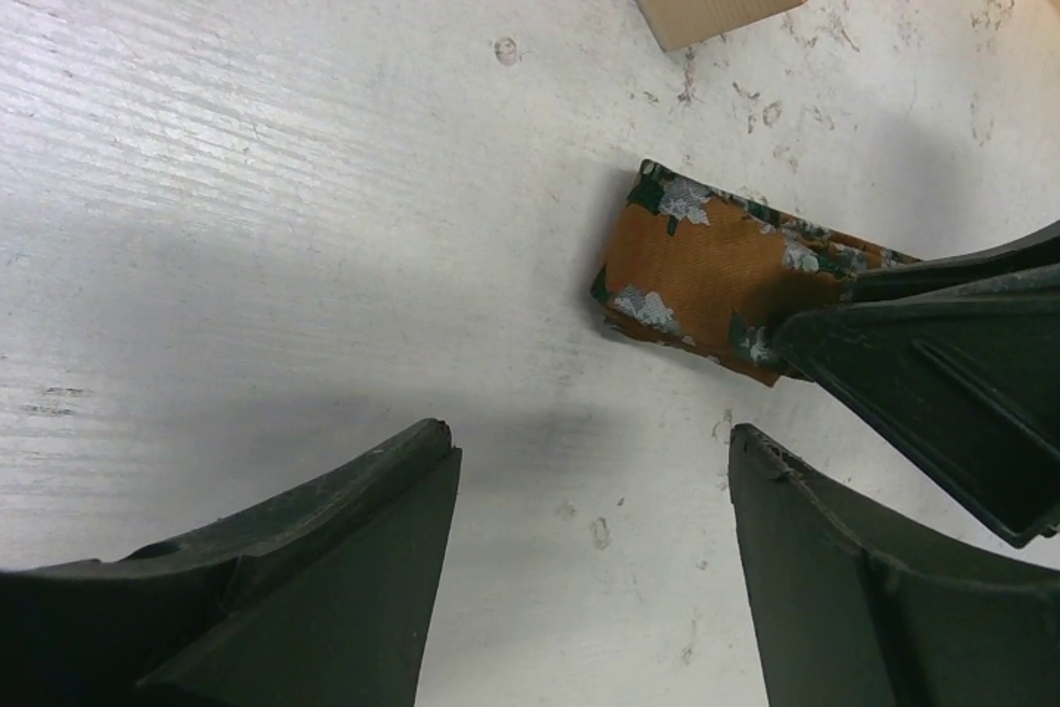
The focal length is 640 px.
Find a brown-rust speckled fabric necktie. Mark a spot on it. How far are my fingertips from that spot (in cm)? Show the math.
Where the fingertips would meet: at (588, 434), depth ~ 14.9 cm
Brown-rust speckled fabric necktie: at (716, 265), depth ~ 17.2 cm
Ahead = object depth - fingertip depth = 17.2 - 14.9 = 2.3 cm
Right of the fingertips ~ 3.4 cm
Down from the fingertips ~ -4.3 cm
Total distance = sqrt(ahead**2 + right**2 + down**2) = sqrt(2.3**2 + 3.4**2 + (-4.3)**2) = 5.9 cm
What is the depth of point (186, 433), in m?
0.139
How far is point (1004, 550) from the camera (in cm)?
38.5
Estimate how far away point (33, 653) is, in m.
0.046
